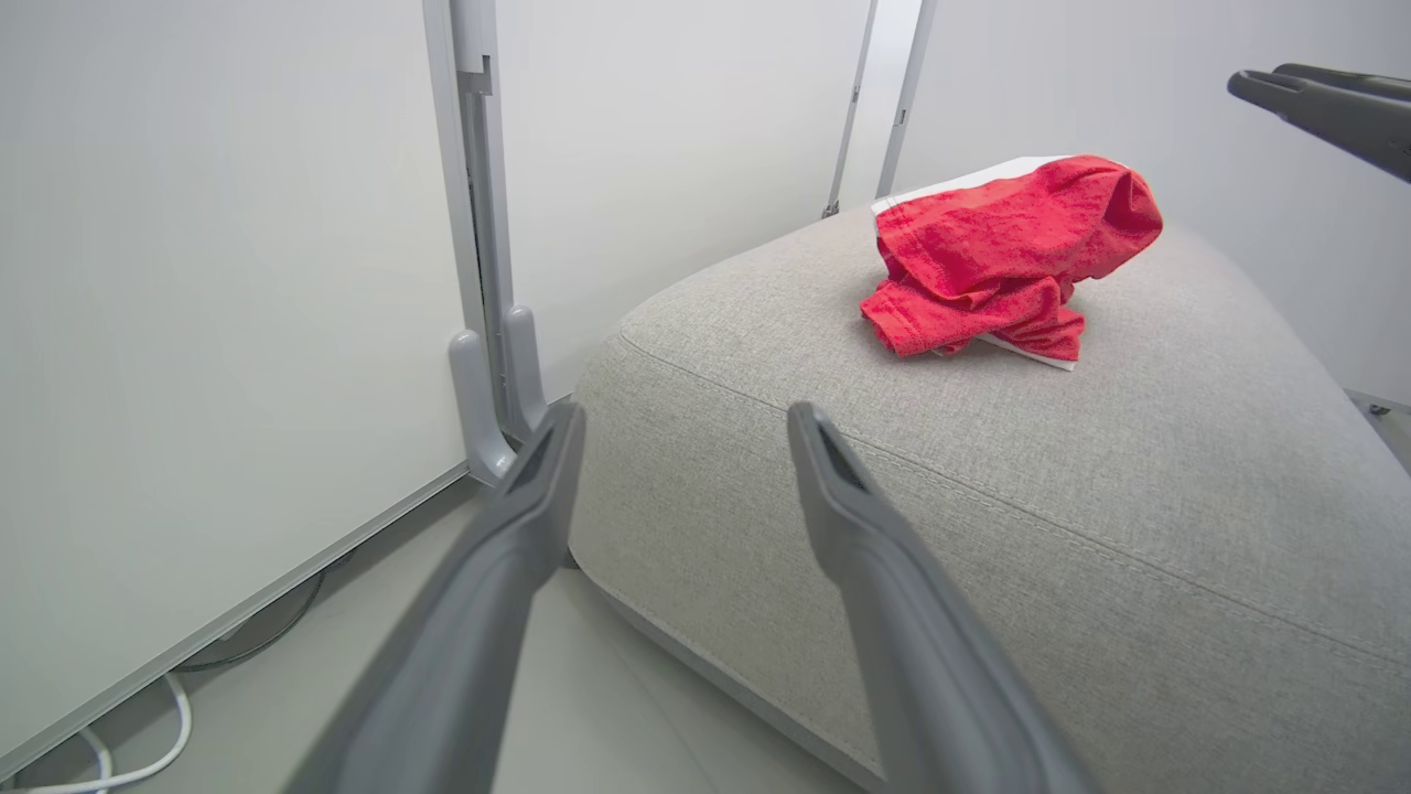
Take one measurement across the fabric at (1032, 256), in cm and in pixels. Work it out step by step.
Real size ≈ 15.7 cm
Endpoints: (879, 251), (1127, 260)
Apparent size = √((1127 − 879)² + (260 − 251)²) = 248 px
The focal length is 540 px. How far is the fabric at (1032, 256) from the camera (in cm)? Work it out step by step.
Depth = focal length × real size / apparent size = 540 × 15.7 / 248 = 34.2 cm
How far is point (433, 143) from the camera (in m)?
0.478
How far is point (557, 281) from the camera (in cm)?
68.3
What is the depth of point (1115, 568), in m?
0.241
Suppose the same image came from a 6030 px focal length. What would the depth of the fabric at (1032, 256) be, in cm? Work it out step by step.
Depth = focal length × real size / apparent size = 6030 × 15.7 / 248 = 381.7 cm
